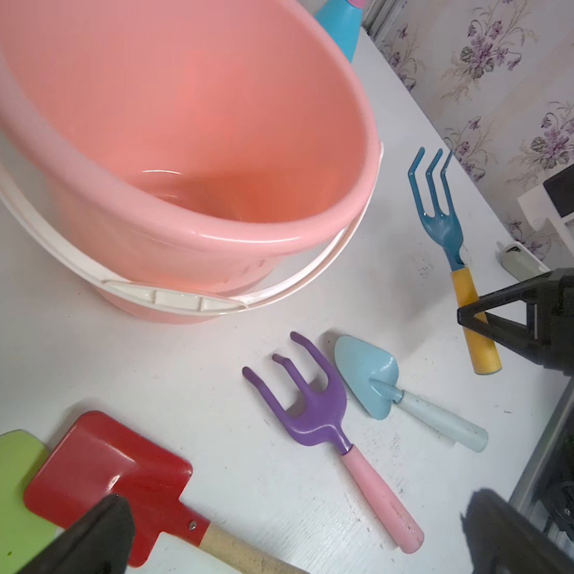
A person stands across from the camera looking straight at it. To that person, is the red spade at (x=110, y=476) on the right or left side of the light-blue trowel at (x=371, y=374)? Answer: right
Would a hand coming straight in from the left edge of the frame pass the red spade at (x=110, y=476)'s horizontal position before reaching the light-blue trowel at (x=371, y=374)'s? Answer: yes
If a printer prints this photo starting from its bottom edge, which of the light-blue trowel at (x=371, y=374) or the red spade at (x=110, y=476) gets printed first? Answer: the red spade
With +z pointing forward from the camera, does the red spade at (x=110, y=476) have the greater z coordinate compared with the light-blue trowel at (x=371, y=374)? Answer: no
